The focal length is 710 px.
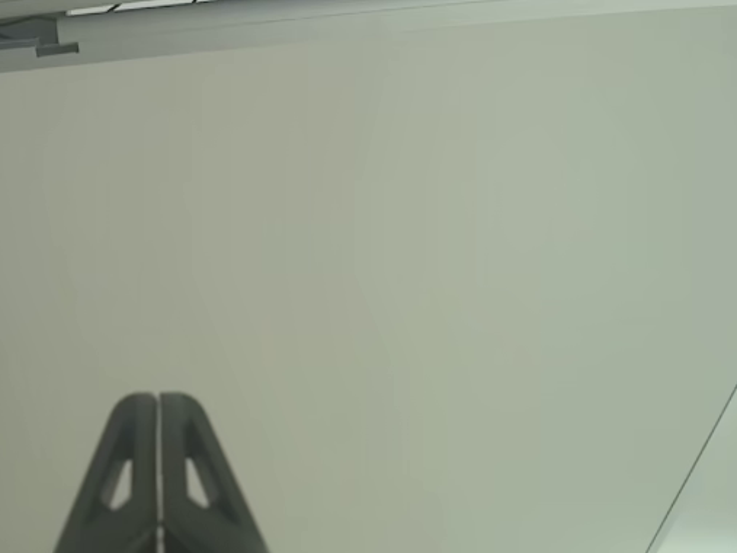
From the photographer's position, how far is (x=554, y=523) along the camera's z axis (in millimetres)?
1076

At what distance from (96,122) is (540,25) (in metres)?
0.384

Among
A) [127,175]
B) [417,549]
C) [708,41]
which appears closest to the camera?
[127,175]

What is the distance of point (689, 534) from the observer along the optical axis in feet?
3.852

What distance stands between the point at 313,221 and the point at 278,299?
9.1cm

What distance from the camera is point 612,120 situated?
2.467 ft

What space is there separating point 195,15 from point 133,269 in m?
0.243

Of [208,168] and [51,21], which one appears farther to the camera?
[208,168]

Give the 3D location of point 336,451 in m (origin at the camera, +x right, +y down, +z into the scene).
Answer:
(-0.038, 0.218, 0.894)

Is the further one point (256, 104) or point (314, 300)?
point (314, 300)

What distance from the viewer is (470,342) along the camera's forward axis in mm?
853

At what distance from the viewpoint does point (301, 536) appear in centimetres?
96.9

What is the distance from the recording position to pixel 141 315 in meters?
0.712

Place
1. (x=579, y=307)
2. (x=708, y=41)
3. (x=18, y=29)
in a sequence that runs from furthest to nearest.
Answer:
1. (x=579, y=307)
2. (x=708, y=41)
3. (x=18, y=29)

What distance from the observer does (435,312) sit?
81.7 centimetres

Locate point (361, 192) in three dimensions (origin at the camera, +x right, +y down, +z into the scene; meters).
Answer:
(-0.010, -0.078, 0.716)

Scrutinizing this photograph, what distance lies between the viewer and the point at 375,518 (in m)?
0.986

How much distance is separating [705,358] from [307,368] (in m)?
0.481

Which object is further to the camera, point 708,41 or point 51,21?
point 708,41

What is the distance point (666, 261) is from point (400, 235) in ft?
0.983

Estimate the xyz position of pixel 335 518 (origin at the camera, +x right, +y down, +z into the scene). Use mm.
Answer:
(-42, 330, 967)

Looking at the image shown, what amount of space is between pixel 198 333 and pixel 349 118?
265 mm

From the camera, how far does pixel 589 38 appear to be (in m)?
0.703
